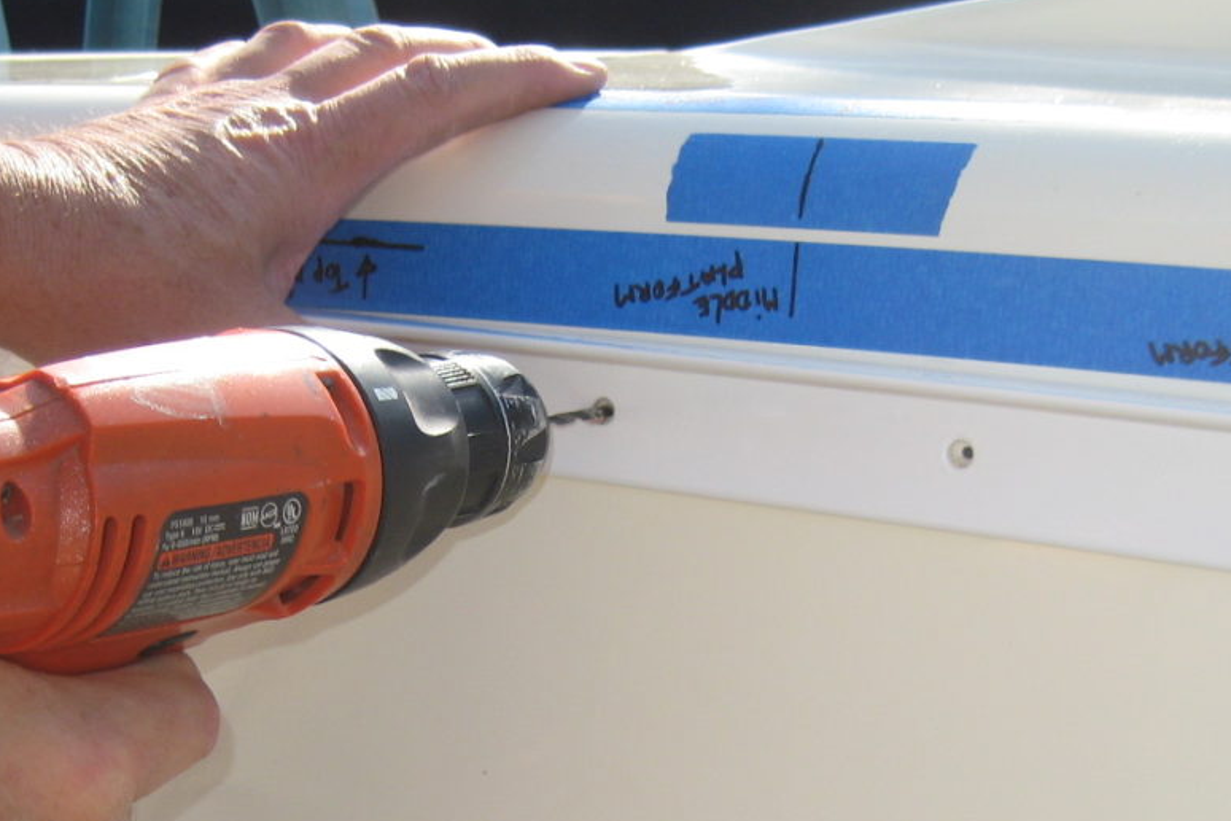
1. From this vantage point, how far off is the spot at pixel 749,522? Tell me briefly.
Roughly 55.0 cm.
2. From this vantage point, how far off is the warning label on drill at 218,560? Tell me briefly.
Roughly 48.5 cm.
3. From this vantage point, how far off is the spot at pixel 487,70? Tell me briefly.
Roughly 59.7 cm.
